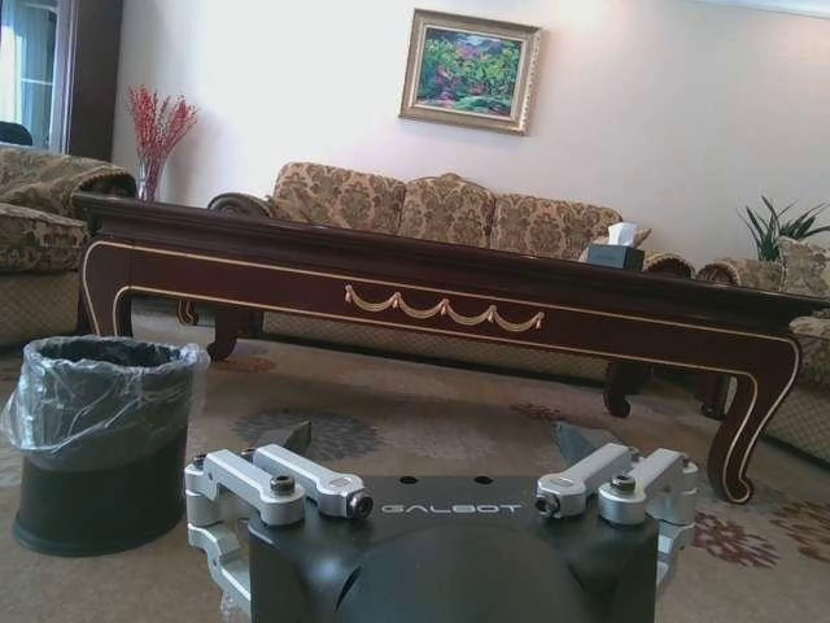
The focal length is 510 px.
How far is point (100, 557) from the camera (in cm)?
67.8
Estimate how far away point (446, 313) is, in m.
1.134
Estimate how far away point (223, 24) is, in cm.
305.9
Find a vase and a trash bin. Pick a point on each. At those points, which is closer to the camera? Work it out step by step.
Vase: at (151, 168), depth ≈ 297.3 cm
Trash bin: at (96, 414), depth ≈ 65.1 cm
Comparison: 65.1 < 297.3
Closer to the camera: trash bin
